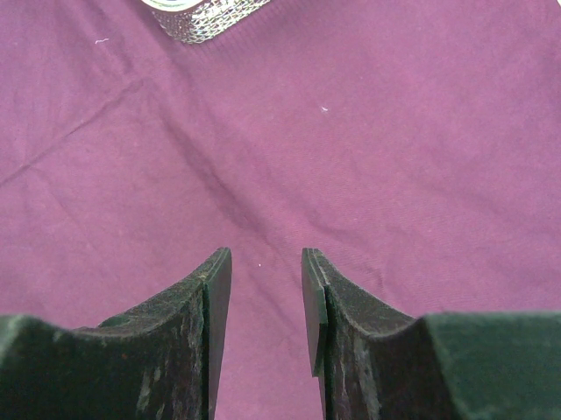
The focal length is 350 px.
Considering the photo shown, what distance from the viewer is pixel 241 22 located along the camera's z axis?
0.26 metres

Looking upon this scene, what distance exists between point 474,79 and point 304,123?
5.58 inches

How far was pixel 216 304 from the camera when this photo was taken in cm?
11.2

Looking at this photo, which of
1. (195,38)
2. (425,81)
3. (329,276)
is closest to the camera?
(329,276)

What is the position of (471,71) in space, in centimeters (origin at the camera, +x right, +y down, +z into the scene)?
(15.1, -11.2, 27.2)

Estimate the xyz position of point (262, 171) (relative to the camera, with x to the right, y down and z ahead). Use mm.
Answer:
(-15, -31, 267)

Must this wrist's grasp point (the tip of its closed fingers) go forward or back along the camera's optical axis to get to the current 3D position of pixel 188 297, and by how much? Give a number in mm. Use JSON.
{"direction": "back", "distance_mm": 59}

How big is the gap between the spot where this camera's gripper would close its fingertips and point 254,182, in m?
0.12

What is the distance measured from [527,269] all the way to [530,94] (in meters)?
0.14

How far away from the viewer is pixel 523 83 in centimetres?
27.5

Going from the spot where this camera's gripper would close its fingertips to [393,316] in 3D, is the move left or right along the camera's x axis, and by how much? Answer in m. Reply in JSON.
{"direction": "right", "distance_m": 0.031}

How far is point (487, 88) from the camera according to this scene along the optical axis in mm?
273

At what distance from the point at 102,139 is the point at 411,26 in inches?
10.03

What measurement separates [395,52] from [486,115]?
0.09 meters

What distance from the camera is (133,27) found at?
0.843ft

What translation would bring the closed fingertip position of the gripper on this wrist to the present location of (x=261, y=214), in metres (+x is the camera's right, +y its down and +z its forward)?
(-0.009, -0.016, 0.119)

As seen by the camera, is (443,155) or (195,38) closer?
(195,38)

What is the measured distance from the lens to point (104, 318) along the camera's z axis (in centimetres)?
26.5

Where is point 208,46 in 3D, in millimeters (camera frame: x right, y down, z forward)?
(-56, -126, 261)

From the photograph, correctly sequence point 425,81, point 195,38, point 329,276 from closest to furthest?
1. point 329,276
2. point 195,38
3. point 425,81

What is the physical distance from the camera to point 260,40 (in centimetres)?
26.3

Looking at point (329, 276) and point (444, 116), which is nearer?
point (329, 276)

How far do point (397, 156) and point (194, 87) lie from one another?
16.6 centimetres

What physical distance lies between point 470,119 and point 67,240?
1.079 feet

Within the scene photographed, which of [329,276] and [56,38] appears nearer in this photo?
[329,276]

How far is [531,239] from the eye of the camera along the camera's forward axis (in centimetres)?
27.9

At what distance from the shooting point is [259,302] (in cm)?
27.1
